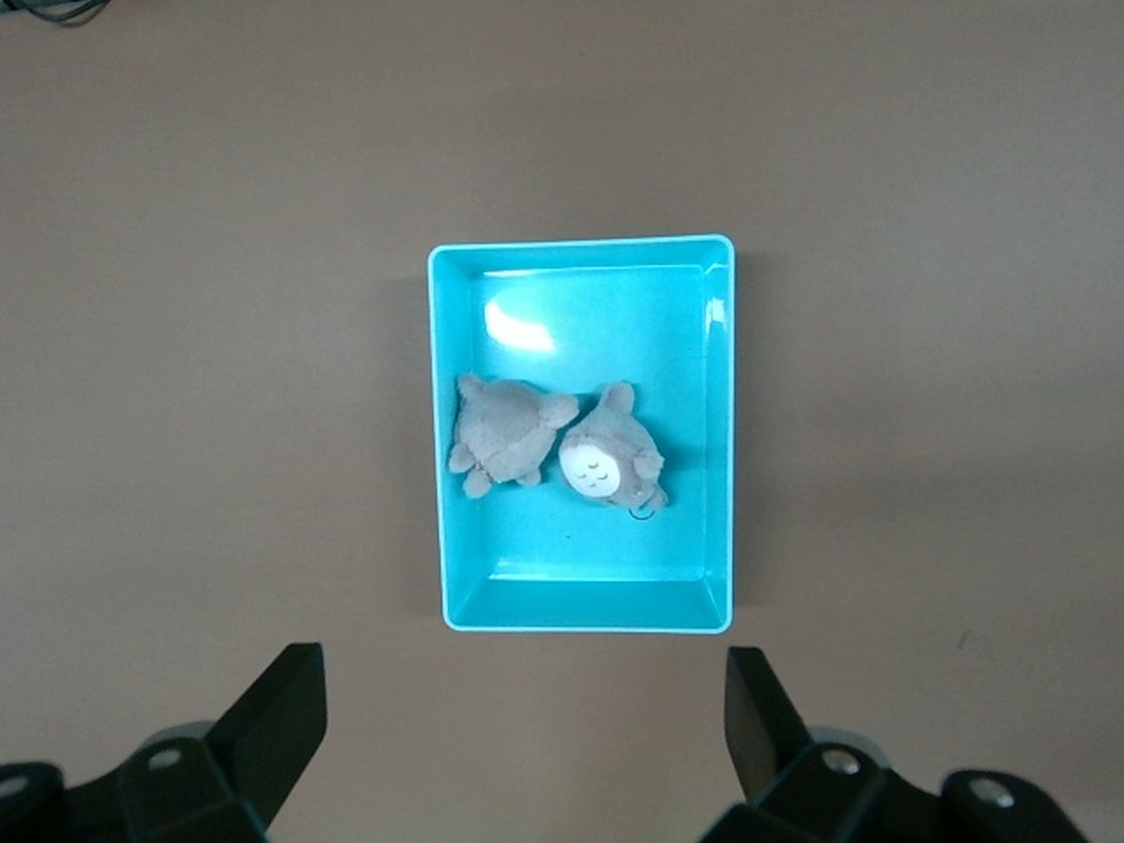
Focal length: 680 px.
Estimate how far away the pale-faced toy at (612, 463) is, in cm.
60.2
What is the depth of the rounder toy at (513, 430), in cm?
60.7
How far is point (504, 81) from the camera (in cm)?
62.3
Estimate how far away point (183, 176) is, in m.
0.654
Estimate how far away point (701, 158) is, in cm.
61.8
